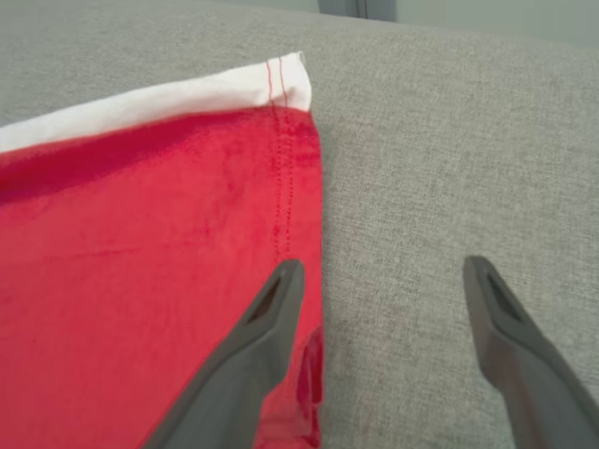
> how far is pixel 438,218 from the shorts @ 52,271 in real life
Measure in inches. Reply in plain English.
Somewhere around 5.9 in.
> What is the distance between pixel 467,371 and pixel 418,187, measured point to point, in inches? Reply in plain English.
About 3.1 in, straight-line.
> Need to know how much deeper pixel 454,128 is than pixel 438,218. Measure in inches. Reply in plain English.
Roughly 0.9 in.
> I'm wondering how far pixel 136,65 is from pixel 75,51. Measure in inches. Reply in plain English.
~2.0 in
> What's nearer the camera in this picture, pixel 418,187 or pixel 467,371? Reply in plain English.
I'd say pixel 467,371.
> Is the shorts @ 52,271 more distant from the camera than 3 in? Yes or no?
yes
